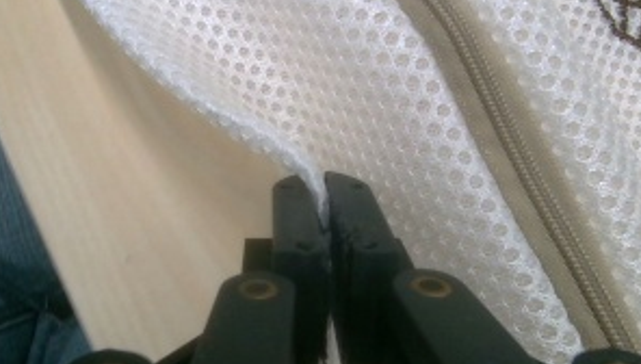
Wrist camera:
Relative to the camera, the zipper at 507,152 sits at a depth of 10.5 cm.
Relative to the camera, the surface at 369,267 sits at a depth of 7.8 cm.
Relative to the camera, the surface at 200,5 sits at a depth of 11.8 cm.
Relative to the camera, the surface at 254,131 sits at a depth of 10.7 cm.
